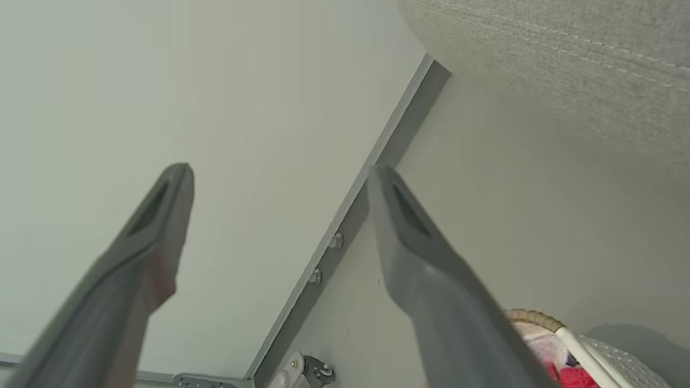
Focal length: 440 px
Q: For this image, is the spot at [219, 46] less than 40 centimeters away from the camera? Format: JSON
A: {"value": false}
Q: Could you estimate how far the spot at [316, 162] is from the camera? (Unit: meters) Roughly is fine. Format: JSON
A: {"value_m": 0.80}
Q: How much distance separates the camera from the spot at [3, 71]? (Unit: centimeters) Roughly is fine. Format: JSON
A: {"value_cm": 55}
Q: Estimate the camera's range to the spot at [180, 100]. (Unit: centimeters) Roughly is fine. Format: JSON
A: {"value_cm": 66}
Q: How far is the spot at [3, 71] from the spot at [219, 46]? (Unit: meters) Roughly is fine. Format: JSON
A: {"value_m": 0.32}
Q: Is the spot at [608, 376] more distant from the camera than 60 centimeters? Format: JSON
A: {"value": false}
